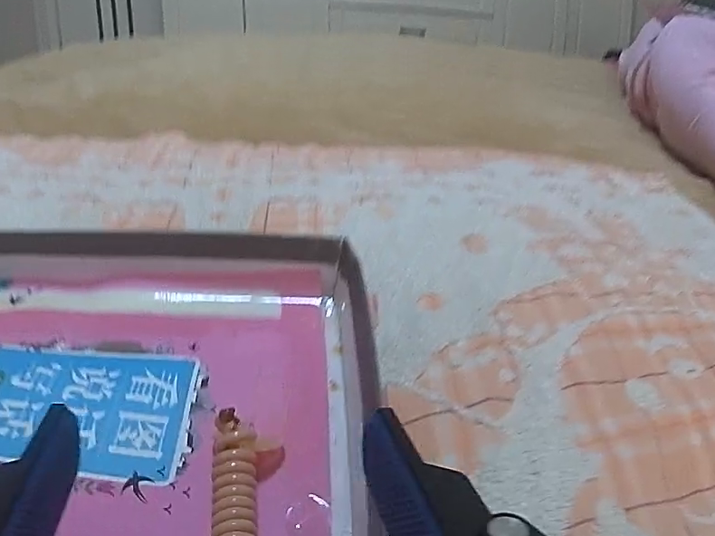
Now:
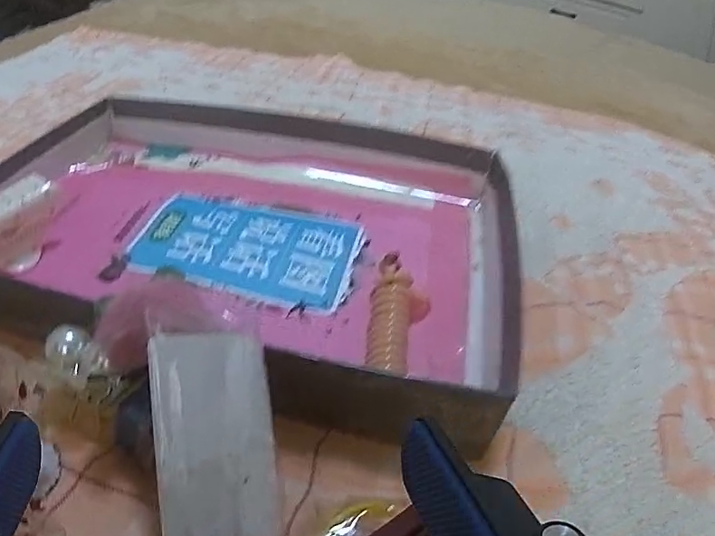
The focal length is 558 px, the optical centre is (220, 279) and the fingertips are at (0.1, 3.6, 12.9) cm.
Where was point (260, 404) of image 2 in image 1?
out of view
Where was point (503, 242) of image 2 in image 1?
[360, 359]
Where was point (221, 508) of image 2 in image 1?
out of view
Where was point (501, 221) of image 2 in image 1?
[357, 327]
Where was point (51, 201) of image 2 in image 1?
out of view
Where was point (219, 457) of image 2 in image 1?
out of view
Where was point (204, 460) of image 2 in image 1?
out of view
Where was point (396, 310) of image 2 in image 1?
[239, 481]
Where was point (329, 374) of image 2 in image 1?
out of view
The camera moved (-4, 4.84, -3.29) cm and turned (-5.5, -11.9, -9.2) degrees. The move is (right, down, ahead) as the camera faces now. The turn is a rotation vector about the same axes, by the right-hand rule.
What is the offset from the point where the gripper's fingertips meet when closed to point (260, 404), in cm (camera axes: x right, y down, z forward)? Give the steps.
In image 1: out of view, so can't triangulate
Estimated depth ≈ 17.8 cm
Right of the camera = (x − centre x) × depth / focal length = (260 − 220) × 17.8 / 558 = 1.3 cm
Down from the camera = (y − centre y) × depth / focal length = (404 − 279) × 17.8 / 558 = 4.0 cm
From the fingertips = (right, down, depth) − fingertips = (1.3, 4.0, 17.8) − (0.1, 3.6, 12.9) = (1.2, 0.4, 4.9) cm
Would closing now pinch that exact spot? no
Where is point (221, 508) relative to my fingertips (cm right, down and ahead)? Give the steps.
In image 1: out of view, so can't triangulate
Estimated depth ≈ 16.4 cm
Right of the camera ≈ 0.0 cm
Down from the camera ≈ 7.1 cm
From the fingertips = (right, down, depth) − fingertips = (0.0, 7.1, 16.4) − (0.1, 3.6, 12.9) = (-0.1, 3.5, 3.5) cm
Would closing now pinch that exact spot? no
